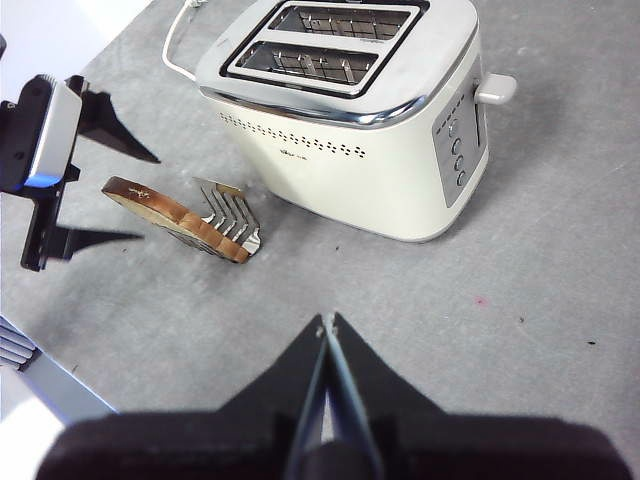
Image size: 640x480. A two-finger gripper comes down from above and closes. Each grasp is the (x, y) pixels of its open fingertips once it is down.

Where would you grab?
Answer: [[209, 215], [235, 183]]

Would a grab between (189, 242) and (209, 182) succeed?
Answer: No

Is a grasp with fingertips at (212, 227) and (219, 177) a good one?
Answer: No

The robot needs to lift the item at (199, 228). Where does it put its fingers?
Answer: [[143, 227], [162, 189]]

